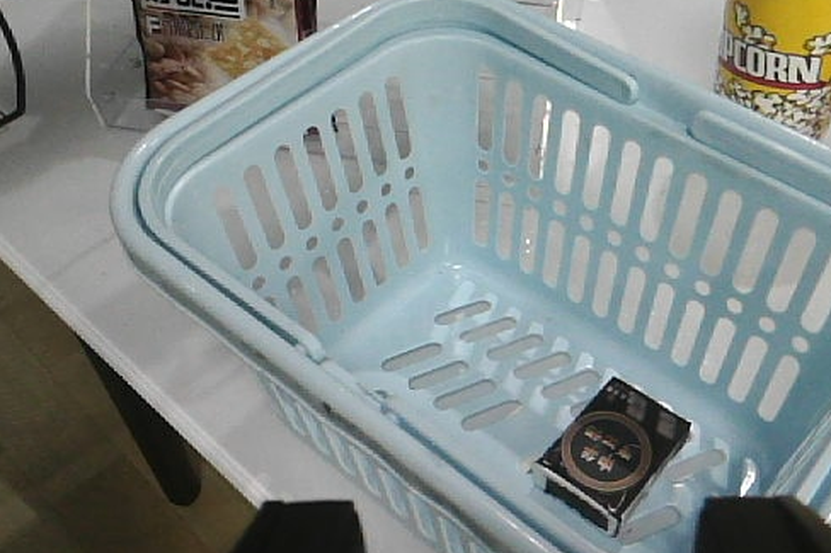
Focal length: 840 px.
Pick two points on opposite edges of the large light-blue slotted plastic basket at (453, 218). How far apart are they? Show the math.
Actual size ≈ 26.2 cm
Edge pixels: (361, 486), (689, 86)
Size in the image = √((689 − 361)² + (486 − 86)²) = 517 px
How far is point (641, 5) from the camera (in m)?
0.775
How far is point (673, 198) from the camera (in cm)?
41.7
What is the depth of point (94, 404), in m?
1.401
